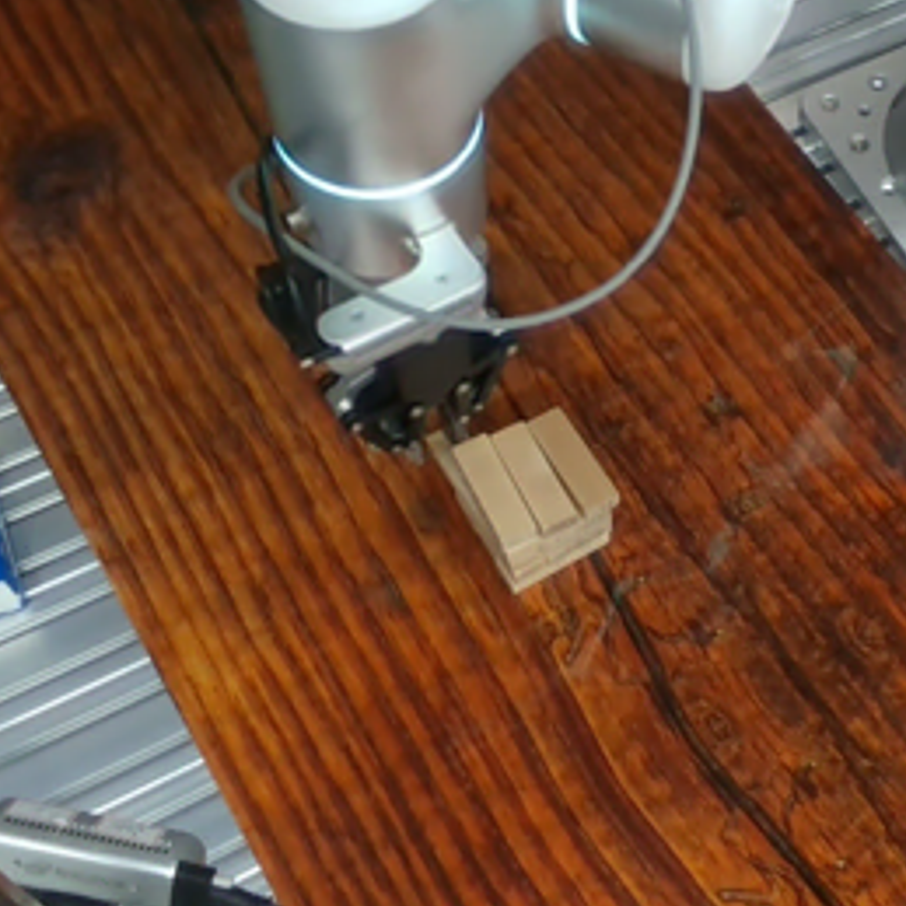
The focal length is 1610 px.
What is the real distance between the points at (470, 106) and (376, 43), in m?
0.09
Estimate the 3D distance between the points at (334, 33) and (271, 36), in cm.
3.3
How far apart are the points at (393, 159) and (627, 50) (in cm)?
11.9
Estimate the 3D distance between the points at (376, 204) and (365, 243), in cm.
2.7
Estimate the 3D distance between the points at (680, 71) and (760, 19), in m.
0.04
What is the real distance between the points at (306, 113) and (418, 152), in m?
0.05
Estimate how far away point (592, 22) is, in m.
0.74
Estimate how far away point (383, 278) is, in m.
0.80
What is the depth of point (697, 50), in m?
0.72
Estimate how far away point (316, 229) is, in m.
0.79
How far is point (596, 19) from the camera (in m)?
0.73
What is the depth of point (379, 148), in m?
0.71
